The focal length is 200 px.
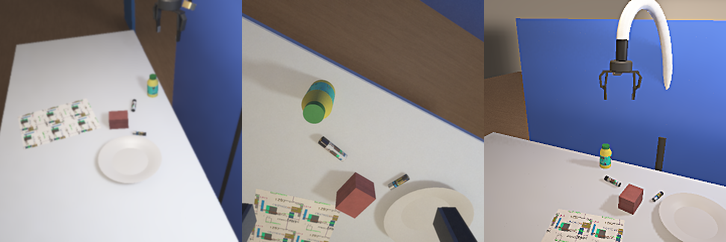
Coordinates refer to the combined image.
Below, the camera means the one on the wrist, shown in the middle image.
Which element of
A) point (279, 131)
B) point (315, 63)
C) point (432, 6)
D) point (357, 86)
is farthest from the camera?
point (432, 6)

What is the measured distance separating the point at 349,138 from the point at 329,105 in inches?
5.01

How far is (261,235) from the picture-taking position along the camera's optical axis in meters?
0.54

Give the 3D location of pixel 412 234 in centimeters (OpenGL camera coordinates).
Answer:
(13.0, -29.8, -54.3)

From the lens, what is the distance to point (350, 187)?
0.43m

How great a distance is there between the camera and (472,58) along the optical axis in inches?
39.75

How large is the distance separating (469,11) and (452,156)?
1.742 feet

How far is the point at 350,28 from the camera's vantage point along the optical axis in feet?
3.01

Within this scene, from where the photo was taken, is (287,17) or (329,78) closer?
(329,78)

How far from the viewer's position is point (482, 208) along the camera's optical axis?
521mm

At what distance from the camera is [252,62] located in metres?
0.34

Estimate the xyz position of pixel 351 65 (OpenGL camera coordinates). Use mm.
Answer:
(-57, 273, -990)

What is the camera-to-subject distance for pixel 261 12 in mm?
866

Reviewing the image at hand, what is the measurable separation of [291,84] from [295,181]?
230 mm

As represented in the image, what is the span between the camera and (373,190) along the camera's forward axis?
1.454 feet

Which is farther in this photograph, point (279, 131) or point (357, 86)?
point (279, 131)

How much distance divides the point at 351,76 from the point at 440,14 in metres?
0.77
